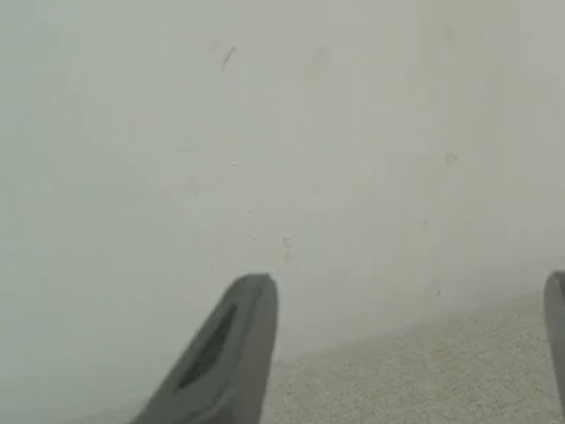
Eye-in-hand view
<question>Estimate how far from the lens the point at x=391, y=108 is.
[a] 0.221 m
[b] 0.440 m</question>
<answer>b</answer>
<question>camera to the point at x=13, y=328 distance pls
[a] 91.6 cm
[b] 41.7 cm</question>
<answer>b</answer>
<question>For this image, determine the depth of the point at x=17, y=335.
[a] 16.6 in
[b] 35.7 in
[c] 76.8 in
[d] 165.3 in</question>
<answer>a</answer>
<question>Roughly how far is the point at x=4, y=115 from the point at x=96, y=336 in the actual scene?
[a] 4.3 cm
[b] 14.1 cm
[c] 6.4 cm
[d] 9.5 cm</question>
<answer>b</answer>
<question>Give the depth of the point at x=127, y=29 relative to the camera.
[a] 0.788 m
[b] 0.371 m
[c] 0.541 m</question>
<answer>b</answer>
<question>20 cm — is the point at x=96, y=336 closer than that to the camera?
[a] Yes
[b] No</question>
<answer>b</answer>
